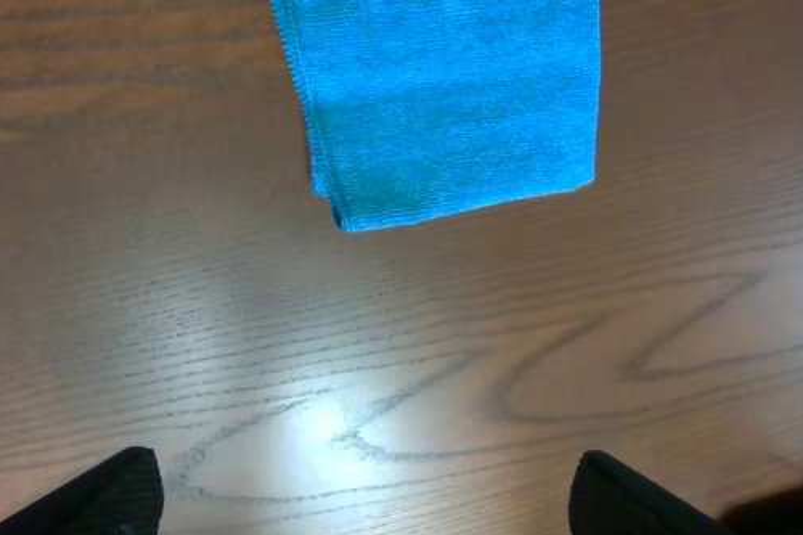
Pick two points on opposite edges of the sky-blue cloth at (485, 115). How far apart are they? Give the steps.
True span: about 14.5 cm
Edge pixels: (304, 115), (596, 115)
Span in pixels = 596 - 304 = 292 px
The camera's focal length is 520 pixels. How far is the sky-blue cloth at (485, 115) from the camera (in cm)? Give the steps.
Depth = focal length * true span / span in pixels = 520 * 14.5 / 292 = 25.8 cm
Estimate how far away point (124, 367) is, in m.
0.295
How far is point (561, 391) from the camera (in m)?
0.343
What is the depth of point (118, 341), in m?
0.290
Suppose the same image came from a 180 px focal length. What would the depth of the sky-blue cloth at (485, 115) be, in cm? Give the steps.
Depth = focal length * true span / span in pixels = 180 * 14.5 / 292 = 8.9 cm
